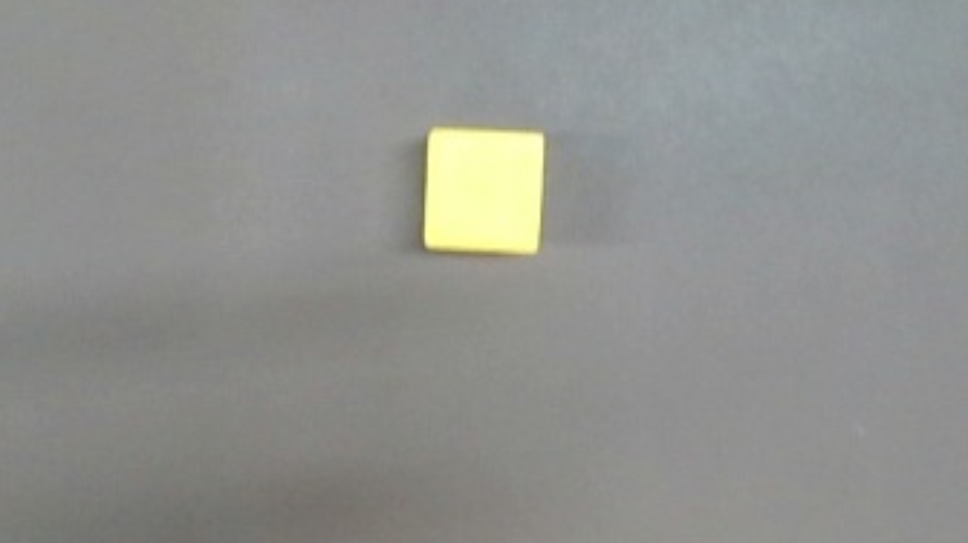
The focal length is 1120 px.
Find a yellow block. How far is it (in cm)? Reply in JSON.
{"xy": [486, 174], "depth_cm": 48.5}
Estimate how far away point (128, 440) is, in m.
0.55
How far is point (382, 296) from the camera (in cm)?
52.9
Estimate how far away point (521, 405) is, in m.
0.54
